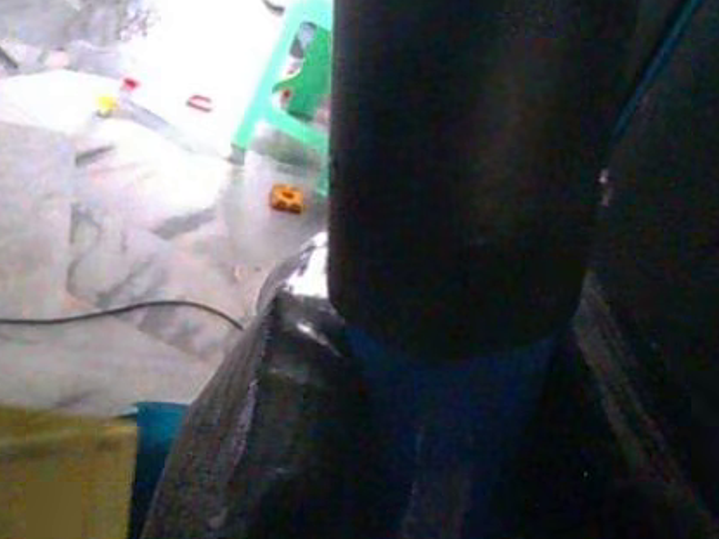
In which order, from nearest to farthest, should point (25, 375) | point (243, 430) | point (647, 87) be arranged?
point (243, 430) < point (647, 87) < point (25, 375)

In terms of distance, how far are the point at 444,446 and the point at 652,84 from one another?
0.57 meters

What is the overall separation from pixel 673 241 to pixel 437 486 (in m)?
0.61

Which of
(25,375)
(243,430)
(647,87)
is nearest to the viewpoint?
(243,430)

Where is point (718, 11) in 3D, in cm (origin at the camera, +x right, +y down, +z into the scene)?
(27.0, -19.5, 52.0)

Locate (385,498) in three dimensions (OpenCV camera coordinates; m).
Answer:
(0.003, 0.024, 0.074)

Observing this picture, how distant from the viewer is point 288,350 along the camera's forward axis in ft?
0.22

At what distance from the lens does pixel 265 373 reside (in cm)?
6.4

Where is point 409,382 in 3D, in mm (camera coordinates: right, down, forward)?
(5, 10, 65)

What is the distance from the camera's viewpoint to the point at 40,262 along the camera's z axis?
1171 millimetres

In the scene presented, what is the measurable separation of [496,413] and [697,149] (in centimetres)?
58.5

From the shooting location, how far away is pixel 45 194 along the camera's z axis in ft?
4.27

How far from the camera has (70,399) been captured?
98.8cm

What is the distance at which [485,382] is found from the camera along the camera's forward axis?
64 mm

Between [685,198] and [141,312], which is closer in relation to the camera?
[685,198]

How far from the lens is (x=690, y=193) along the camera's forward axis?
1.953 feet

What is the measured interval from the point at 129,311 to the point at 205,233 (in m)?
0.26

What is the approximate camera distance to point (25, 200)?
4.186 ft

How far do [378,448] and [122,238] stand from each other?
1.28 m

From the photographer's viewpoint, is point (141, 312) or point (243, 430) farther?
point (141, 312)

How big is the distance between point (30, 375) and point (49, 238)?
0.31 m

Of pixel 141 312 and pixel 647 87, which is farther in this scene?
pixel 141 312

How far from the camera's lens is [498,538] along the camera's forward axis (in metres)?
0.08
